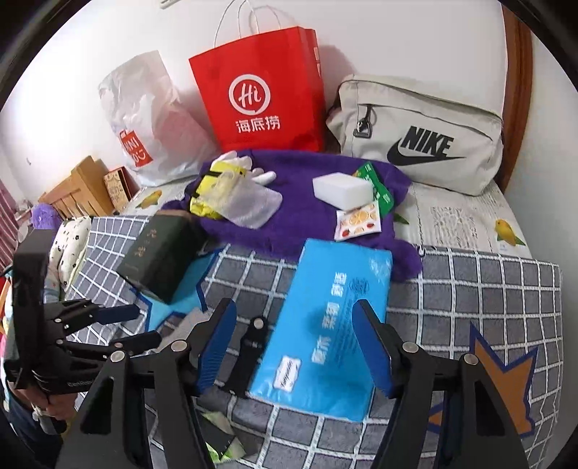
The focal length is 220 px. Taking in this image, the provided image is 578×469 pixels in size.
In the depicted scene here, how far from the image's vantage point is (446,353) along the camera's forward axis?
0.170 metres

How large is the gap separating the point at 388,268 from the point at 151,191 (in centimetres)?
56.2

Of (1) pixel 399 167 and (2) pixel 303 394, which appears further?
(1) pixel 399 167

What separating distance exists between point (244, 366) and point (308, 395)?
9.6cm

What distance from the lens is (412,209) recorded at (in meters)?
0.304

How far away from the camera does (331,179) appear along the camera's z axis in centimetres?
31.1

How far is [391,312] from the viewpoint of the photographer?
0.691 ft

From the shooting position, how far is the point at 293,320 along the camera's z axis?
17.1 centimetres

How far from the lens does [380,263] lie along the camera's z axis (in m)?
0.190

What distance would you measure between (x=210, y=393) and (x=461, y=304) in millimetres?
290

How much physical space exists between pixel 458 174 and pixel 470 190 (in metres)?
0.043

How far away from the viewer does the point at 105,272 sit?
12.59 inches

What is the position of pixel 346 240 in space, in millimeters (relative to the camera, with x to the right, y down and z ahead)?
(65, -6, 270)

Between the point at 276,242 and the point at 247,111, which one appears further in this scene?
the point at 247,111

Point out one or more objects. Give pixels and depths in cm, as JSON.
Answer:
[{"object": "purple fluffy cloth", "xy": [307, 213], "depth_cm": 32.4}, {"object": "red paper bag", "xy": [260, 94], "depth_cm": 33.2}, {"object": "white sponge", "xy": [341, 189], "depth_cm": 28.3}, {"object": "white Miniso bag", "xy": [152, 119], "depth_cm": 32.4}, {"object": "tissue pack", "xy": [325, 325], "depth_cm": 16.2}, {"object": "grey Nike bag", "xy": [419, 137], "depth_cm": 28.9}]

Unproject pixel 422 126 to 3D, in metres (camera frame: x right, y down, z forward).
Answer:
(0.210, -0.195, 0.280)

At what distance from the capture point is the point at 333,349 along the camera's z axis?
14.8 cm

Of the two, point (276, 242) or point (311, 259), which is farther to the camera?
point (276, 242)
